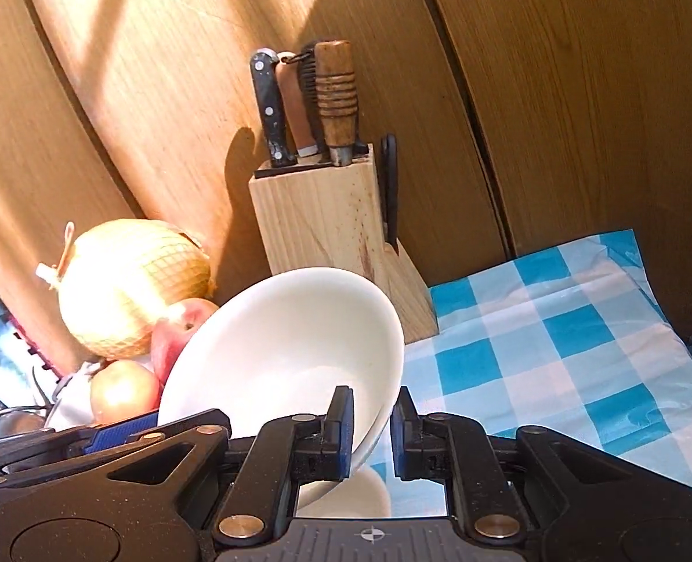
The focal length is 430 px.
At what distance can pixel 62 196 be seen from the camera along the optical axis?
46.1 cm

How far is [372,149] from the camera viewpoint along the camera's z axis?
37.1cm

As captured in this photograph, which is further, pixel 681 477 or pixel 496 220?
pixel 496 220

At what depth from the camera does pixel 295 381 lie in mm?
177

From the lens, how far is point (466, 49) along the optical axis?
347mm

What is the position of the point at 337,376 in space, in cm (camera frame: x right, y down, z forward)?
(-0.3, 3.8, 16.8)

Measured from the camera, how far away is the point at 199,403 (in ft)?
0.556

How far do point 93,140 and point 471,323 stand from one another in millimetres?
467

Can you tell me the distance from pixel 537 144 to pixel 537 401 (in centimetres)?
25.1

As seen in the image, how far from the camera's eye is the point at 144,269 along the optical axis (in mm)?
371

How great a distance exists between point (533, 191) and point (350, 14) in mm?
257

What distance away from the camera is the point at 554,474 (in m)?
0.065

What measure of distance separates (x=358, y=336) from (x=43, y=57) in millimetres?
497

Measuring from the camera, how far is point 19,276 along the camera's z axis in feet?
1.756

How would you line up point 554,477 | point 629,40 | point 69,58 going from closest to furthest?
point 554,477 < point 629,40 < point 69,58

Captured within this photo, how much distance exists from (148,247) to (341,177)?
0.632 feet

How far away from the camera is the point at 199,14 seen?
34.0 cm

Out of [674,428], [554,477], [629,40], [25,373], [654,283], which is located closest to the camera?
[554,477]

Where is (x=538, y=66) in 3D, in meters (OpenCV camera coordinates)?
(0.181, -0.208, 0.349)

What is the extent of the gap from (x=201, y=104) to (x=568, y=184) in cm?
38.8

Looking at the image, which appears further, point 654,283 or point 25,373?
point 25,373

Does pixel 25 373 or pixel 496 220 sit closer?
pixel 496 220

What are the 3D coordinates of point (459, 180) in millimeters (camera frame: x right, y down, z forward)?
(116, -105, 429)
